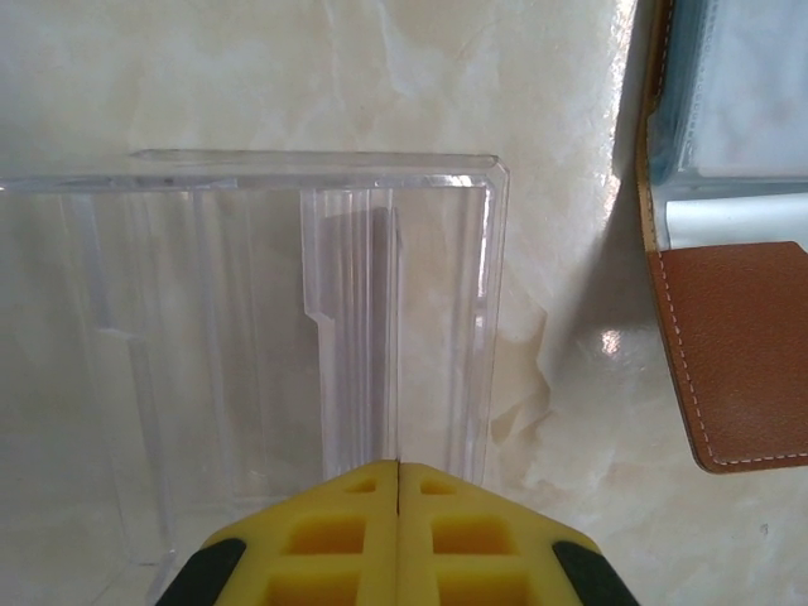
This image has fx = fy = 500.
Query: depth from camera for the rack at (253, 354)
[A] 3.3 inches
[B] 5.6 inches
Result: [B] 5.6 inches
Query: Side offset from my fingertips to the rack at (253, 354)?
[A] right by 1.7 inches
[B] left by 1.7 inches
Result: [B] left by 1.7 inches
